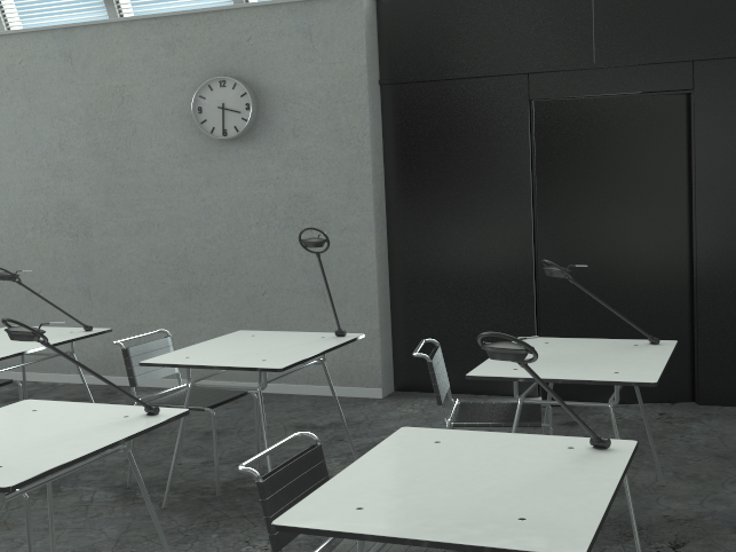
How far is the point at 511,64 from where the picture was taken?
6.10m

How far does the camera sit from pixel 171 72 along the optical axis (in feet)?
22.1

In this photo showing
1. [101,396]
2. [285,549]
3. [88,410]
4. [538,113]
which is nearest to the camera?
[88,410]

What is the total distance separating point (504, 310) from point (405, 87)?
5.01ft

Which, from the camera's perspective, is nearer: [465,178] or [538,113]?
[538,113]

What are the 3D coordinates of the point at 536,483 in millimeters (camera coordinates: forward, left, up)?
(2506, -413, -510)

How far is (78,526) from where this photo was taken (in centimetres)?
428

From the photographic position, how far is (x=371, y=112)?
6.29 metres

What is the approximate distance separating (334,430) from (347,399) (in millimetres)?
776

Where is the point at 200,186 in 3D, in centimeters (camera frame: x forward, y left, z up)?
(673, 111, 60)

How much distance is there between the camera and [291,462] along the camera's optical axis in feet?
9.10

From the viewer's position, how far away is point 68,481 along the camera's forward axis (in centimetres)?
492

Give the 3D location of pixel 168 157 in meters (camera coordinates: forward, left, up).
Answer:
(6.80, 1.34, 0.80)

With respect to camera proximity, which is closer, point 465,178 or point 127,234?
point 465,178

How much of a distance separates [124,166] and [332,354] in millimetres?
1952

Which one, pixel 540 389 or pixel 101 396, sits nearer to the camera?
pixel 540 389

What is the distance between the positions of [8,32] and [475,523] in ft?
20.0

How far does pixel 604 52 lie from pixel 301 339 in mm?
2559

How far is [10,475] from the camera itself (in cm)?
274

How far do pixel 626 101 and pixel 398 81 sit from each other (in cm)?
141

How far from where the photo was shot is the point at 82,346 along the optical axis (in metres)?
7.25

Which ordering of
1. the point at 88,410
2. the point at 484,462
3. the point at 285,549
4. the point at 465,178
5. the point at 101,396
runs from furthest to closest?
the point at 101,396 > the point at 465,178 > the point at 285,549 > the point at 88,410 > the point at 484,462

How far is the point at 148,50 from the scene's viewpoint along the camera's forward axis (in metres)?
6.77
